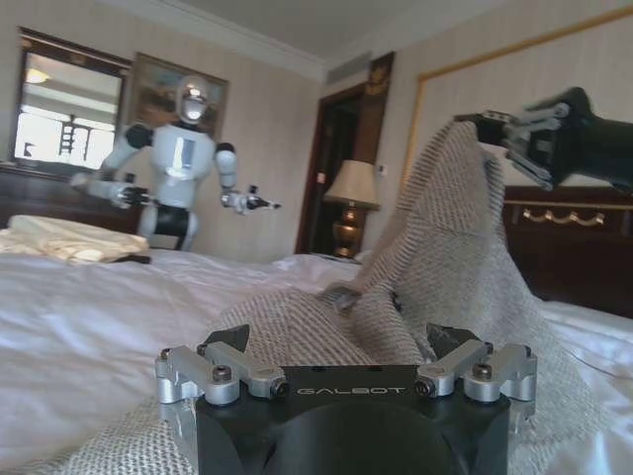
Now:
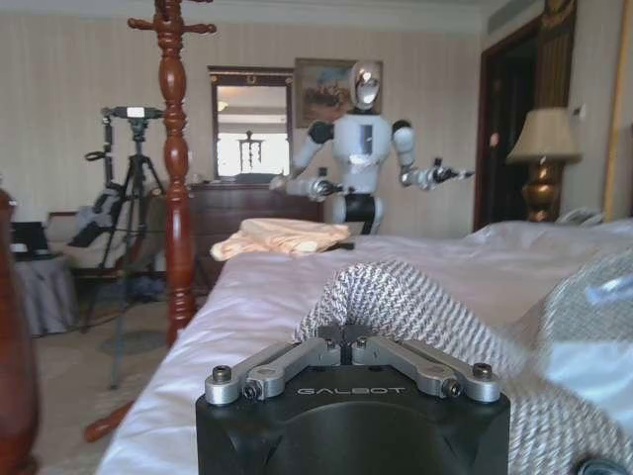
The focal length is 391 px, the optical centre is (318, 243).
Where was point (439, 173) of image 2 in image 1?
[251, 200]
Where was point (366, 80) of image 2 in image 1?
[194, 96]
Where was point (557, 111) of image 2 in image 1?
[366, 165]
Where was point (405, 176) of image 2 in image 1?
[225, 197]
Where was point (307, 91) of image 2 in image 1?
[144, 89]
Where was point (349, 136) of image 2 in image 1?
[169, 147]
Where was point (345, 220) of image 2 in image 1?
[155, 232]
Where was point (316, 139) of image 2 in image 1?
[132, 142]
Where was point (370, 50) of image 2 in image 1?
[218, 68]
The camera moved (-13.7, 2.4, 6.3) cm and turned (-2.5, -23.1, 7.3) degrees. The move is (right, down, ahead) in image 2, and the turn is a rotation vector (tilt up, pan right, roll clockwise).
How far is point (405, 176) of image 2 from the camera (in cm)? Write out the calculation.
Same point in image 1: (225, 197)
Lens distortion: small
Corrected for the turn = (225, 197) rotated by (2.5, 23.1, -7.3) degrees = (378, 182)
Disparity in x = 378 - 405 = -27 px
Pixels from centre = 378 - 318 = 60 px
Depth = (focal length * move right - pixels from centre * move ahead) / disparity = (391 * (-13.7) - 60 * 6.3) / (-27) = (-5356.7 - 378) / (-27) = -5734.7 / (-27) = 212.4 cm
